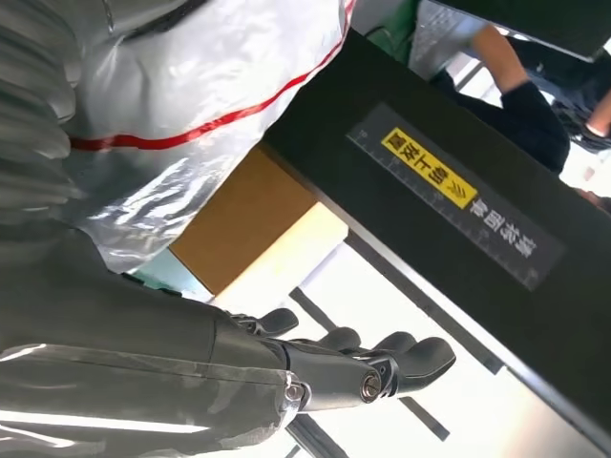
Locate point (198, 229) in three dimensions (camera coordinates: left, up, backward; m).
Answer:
(0.114, -0.001, -0.455)

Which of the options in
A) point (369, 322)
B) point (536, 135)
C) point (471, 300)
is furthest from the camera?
point (369, 322)

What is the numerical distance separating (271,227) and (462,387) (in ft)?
8.282

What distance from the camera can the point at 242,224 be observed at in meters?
0.453

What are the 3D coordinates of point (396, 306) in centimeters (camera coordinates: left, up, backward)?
(-63.2, -53.8, -278.7)

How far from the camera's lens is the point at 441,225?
34.7 cm

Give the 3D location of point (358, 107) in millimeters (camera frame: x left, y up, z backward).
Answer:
(-52, 117, -394)

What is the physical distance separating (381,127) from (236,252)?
0.654 feet

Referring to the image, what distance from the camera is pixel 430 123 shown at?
1.242 ft

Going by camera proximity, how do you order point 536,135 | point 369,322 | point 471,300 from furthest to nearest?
point 369,322
point 536,135
point 471,300

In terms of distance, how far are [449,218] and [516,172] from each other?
0.075 m

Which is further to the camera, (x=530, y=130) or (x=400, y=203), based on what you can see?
(x=530, y=130)

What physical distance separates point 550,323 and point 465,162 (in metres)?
0.155

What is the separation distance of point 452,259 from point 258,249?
8.10 inches

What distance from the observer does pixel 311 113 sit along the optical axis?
39.8 centimetres

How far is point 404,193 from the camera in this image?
0.361 m

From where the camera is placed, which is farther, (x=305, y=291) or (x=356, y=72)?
(x=305, y=291)

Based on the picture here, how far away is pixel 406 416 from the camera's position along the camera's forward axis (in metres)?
2.533

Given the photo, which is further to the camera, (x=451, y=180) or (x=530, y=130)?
(x=530, y=130)

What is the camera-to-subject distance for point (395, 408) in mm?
2559

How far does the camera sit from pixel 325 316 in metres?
2.859

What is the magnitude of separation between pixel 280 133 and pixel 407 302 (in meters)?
2.566

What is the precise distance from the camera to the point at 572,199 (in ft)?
1.099
